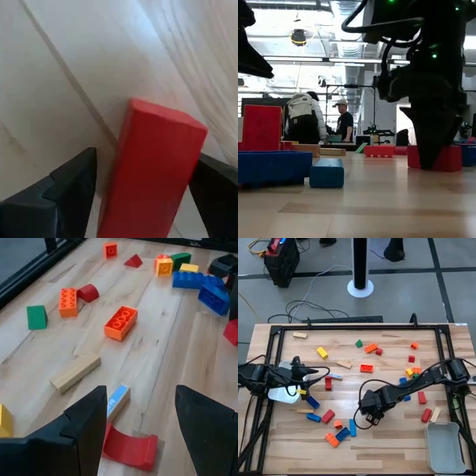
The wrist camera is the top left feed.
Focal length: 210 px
- What's the fingertip-to-target distance if the target is the red block at column 155, row 165? Answer in mm. Number only.
= 29
